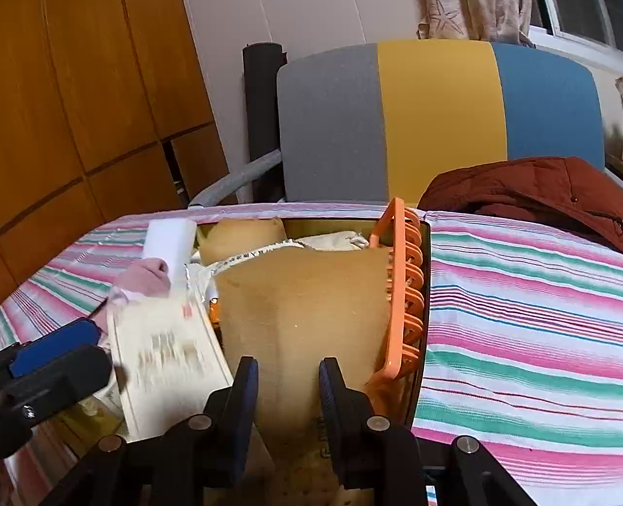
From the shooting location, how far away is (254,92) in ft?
3.425

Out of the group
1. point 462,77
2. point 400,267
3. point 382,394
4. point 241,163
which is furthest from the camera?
point 241,163

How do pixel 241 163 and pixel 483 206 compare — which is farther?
pixel 241 163

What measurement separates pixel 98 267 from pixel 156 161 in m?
0.761

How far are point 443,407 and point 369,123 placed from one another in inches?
33.64

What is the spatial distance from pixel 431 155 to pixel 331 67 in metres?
0.423

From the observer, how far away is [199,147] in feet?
4.173

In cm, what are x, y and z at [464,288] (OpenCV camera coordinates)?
(13.6, 2.8, 23.9)

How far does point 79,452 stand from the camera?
0.438 ft

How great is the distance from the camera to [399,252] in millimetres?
163

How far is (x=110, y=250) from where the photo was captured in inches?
19.81

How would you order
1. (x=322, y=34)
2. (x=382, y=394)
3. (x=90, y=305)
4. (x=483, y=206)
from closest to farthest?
1. (x=382, y=394)
2. (x=90, y=305)
3. (x=483, y=206)
4. (x=322, y=34)

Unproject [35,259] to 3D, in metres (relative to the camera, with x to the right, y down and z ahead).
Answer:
(-0.812, -0.009, 0.608)

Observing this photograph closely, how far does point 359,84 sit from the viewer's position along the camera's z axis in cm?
81.9

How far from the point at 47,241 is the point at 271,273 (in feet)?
3.053

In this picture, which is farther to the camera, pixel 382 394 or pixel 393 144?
pixel 393 144

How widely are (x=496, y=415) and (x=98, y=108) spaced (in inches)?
48.15

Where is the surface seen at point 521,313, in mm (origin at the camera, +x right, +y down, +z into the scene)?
(178, 44, 202)

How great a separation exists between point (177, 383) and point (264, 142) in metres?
1.117

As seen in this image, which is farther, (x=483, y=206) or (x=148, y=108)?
(x=148, y=108)

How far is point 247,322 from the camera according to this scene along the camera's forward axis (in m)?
0.124

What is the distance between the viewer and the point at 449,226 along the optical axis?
0.337 m

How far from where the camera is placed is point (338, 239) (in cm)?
23.7
